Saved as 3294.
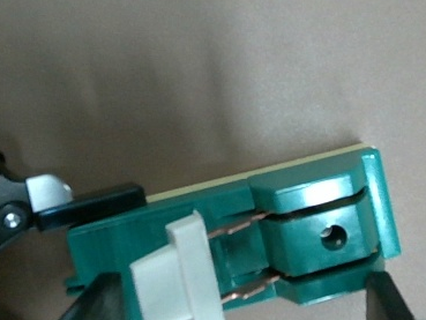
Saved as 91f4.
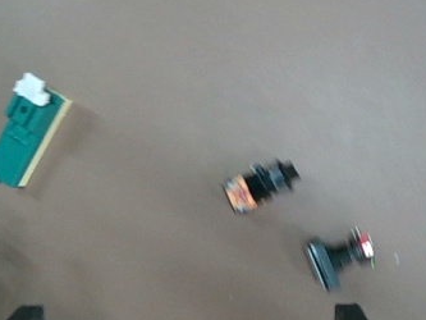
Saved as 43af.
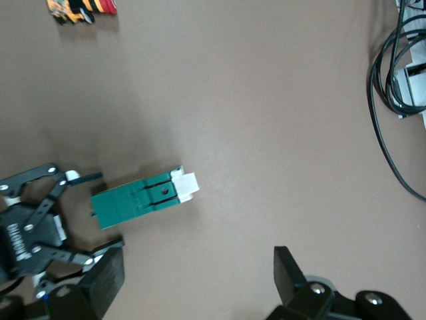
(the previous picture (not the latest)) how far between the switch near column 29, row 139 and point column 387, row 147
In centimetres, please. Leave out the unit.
39.7
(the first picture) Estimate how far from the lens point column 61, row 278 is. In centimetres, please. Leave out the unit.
19.7
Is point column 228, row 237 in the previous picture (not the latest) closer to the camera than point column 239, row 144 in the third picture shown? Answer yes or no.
no
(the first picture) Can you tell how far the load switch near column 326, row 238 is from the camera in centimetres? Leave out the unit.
15.2
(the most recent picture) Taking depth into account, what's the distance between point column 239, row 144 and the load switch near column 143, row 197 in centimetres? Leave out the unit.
15.2
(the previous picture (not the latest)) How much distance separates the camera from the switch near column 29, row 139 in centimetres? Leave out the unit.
56.7
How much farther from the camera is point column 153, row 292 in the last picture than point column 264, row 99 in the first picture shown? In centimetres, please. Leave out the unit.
17.1
